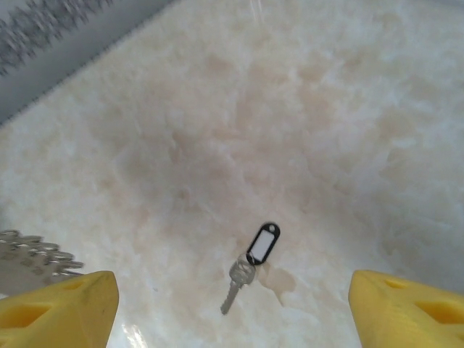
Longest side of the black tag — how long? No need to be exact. approx. 49 mm
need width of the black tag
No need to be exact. approx. 21 mm
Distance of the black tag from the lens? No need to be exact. approx. 294 mm
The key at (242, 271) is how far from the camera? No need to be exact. approx. 290 mm
